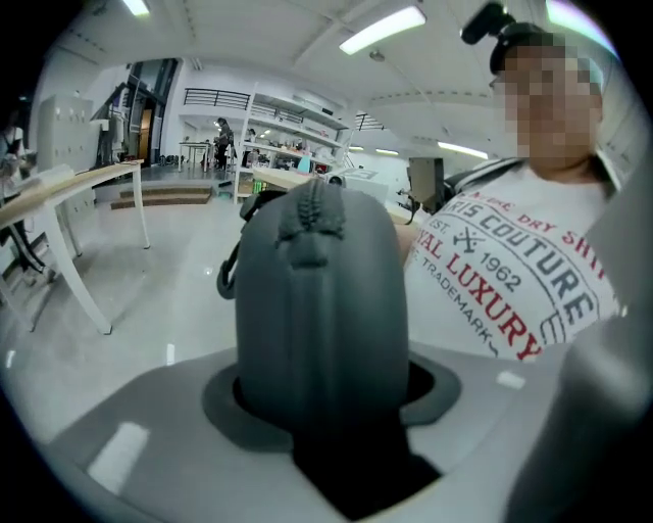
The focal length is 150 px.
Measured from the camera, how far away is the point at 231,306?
2.736ft

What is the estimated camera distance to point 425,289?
7.89 inches

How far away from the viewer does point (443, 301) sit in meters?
0.173

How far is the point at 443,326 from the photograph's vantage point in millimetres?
165

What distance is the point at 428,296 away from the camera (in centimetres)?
19.5
